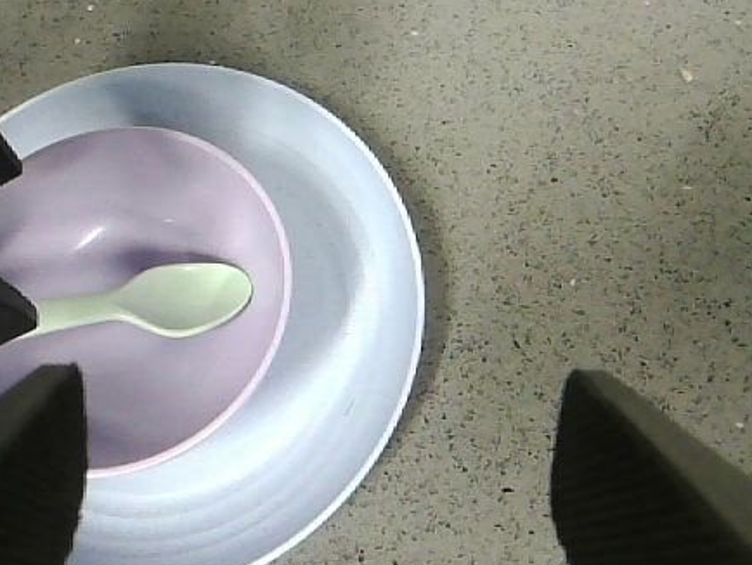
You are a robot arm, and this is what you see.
With the camera held level facing north, which way from centre lies the spoon at (x=175, y=302), east or west?
west
For a person standing where the camera is and facing the same way, which hand, left or right, is nearer to the spoon at (x=175, y=302)?
left
